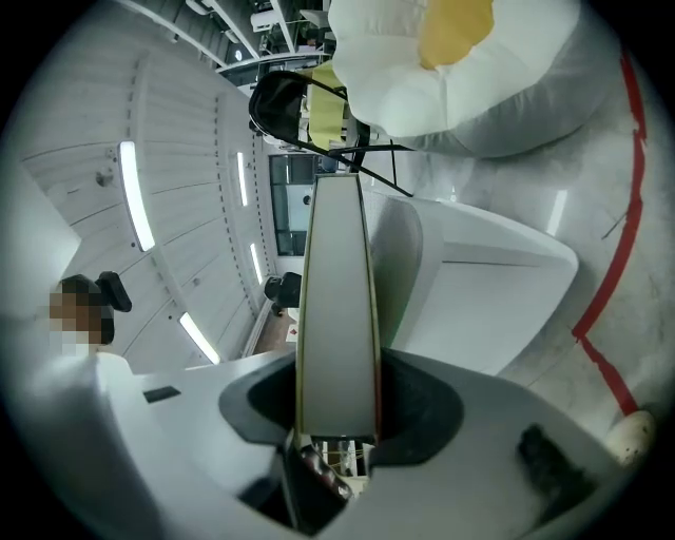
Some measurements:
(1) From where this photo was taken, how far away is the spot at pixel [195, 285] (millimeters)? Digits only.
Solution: 2260
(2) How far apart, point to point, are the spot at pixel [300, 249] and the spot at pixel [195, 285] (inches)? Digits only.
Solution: 138.0
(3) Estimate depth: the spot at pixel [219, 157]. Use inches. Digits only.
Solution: 94.8
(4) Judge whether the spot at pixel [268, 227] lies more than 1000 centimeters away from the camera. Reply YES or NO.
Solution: NO
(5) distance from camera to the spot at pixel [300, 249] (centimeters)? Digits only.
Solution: 540.7
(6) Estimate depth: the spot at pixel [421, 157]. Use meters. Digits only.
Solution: 0.717
